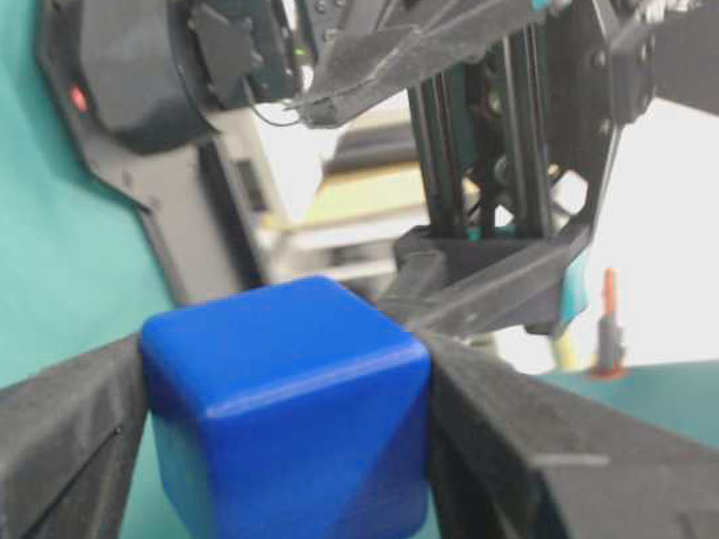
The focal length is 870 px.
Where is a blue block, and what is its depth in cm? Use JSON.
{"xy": [290, 391], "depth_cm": 12.9}
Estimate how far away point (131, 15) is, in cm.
57.6
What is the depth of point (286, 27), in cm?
57.7
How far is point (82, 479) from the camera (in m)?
0.125
